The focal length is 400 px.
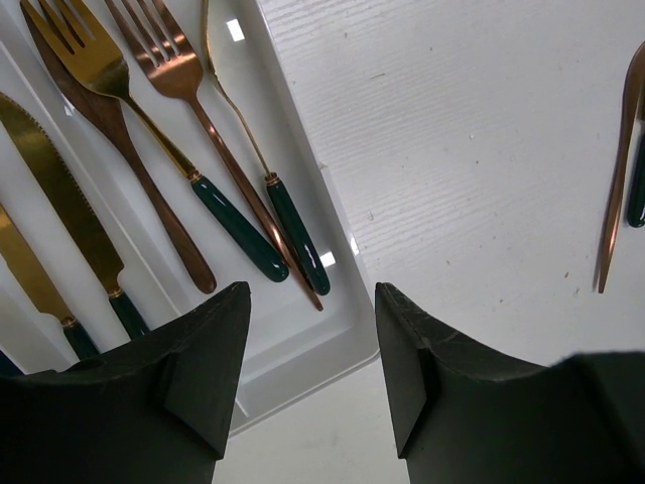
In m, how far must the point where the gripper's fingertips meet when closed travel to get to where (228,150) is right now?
0.11

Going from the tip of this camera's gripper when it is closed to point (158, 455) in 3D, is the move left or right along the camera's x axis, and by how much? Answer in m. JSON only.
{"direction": "left", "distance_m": 0.025}

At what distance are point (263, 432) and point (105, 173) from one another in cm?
22.1

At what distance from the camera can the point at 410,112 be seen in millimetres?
251

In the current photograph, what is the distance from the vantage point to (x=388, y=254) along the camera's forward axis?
285mm

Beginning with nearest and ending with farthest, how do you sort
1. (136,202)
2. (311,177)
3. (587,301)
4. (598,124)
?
(136,202) < (311,177) < (598,124) < (587,301)

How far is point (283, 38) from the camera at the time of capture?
213 millimetres

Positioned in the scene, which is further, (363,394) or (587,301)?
(587,301)

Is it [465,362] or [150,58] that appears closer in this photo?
[465,362]

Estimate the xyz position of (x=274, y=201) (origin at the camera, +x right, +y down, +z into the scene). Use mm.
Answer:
(-30, -27, 230)

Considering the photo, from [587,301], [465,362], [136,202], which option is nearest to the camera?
[465,362]

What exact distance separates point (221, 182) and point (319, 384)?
0.463 ft

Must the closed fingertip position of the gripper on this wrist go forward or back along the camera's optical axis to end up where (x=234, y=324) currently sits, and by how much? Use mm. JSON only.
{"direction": "back", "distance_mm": 21}

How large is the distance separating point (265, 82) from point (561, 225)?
10.53 inches

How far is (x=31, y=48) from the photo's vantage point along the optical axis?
0.584 feet

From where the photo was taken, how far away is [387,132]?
0.824 feet

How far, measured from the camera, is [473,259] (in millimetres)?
312

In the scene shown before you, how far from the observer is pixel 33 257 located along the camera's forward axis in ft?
0.68

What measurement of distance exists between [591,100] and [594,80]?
14 millimetres

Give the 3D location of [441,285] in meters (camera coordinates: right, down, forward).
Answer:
(0.092, 0.030, 0.311)

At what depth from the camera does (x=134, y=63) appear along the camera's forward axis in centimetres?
19.2

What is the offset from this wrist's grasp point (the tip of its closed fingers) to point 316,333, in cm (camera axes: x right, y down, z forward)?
(0.0, 4.5, 13.4)

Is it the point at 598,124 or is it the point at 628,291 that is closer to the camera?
the point at 598,124

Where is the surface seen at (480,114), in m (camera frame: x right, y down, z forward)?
(0.105, -0.091, 0.267)

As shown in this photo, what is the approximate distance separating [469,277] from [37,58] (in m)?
0.30

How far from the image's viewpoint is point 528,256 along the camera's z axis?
329 mm

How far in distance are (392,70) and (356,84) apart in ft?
0.08
